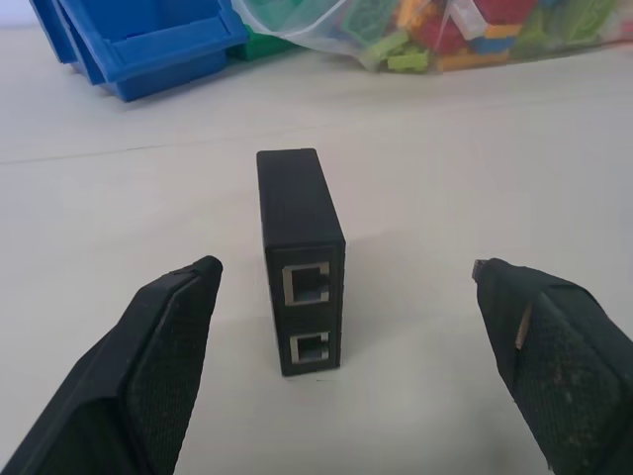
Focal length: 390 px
Which of these is closer to the viewer: point (526, 340) or point (389, 411)?
Point (526, 340)
what depth is point (508, 69) at
I need it in millimetres.
304 mm
Find the depth of point (80, 87). I need it in millimetres.
325 mm
Who's farther from the camera here, point (393, 29) or point (294, 301)?
Point (393, 29)
Report the depth value at point (587, 309). I need it in millimetres.
68 mm
